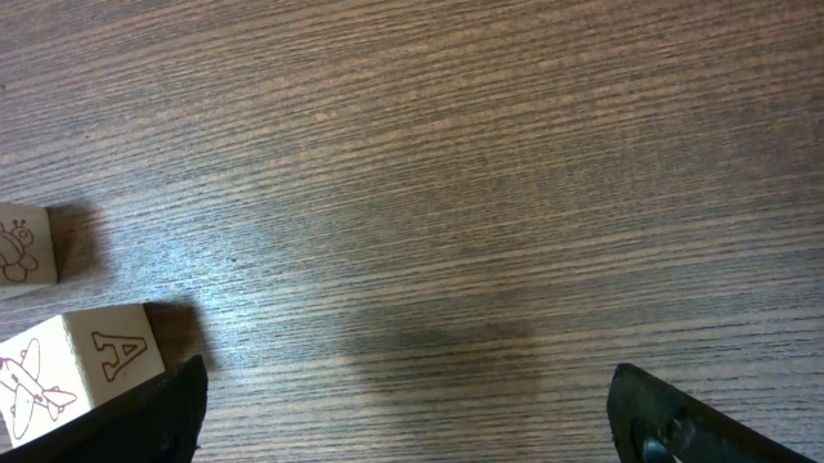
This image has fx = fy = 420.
How far to the side of the end effector does the small wooden cube at (27, 252) lie?
Best guess: 13.2 centimeters left.
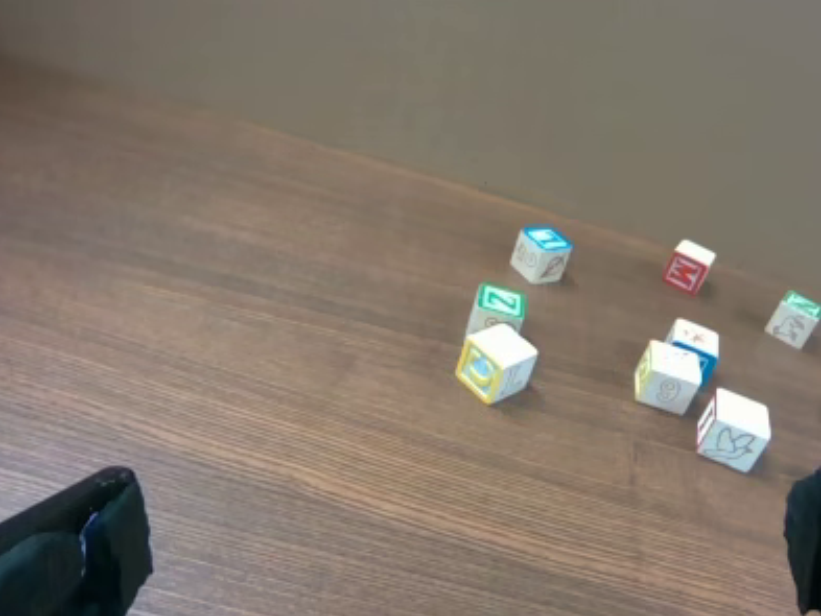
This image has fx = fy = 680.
How far to the side of the end effector does the airplane cube at (736, 420) lie?
Best guess: 14.1 centimeters right.
